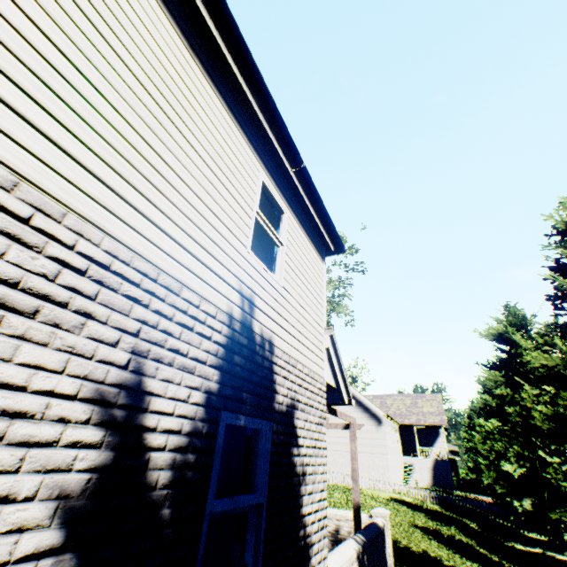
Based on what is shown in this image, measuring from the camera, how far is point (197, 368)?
2.56 m

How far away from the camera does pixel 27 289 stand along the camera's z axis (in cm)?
154

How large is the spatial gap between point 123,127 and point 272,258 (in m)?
5.43

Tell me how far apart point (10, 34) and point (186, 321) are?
2.14m

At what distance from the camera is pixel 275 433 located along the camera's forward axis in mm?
3551

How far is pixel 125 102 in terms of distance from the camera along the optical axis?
2.35m

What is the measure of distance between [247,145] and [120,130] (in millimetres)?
2311

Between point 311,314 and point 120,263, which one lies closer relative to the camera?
point 120,263

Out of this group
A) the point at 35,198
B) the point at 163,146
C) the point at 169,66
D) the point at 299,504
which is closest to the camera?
the point at 35,198

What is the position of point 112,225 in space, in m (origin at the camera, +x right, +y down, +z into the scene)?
(-1.24, -0.42, 2.05)

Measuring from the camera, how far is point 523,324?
16047mm

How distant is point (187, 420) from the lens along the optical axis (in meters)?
2.36

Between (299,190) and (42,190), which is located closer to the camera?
(42,190)

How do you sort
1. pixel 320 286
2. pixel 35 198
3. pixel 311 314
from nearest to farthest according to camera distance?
pixel 35 198 < pixel 311 314 < pixel 320 286

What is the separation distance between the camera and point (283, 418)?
3.82m

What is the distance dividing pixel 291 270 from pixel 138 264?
3.02m

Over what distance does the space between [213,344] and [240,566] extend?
323 centimetres

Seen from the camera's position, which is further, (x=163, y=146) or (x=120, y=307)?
(x=163, y=146)

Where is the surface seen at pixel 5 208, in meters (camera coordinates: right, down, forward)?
(-1.48, -0.40, 1.51)

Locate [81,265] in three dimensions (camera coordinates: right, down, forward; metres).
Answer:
(-1.29, -0.12, 1.81)

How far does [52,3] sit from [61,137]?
3.25ft

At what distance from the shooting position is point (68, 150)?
1.87 metres

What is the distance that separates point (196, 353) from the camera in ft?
8.46
